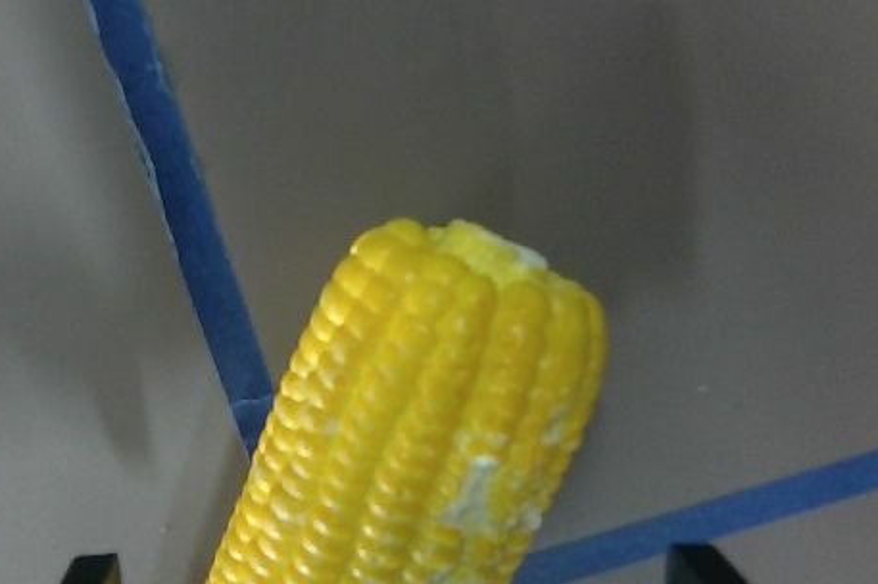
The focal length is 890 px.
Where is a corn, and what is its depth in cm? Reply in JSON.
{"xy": [439, 389], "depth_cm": 13.8}
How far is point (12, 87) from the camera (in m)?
0.161
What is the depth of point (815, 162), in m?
0.173
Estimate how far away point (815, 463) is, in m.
0.189
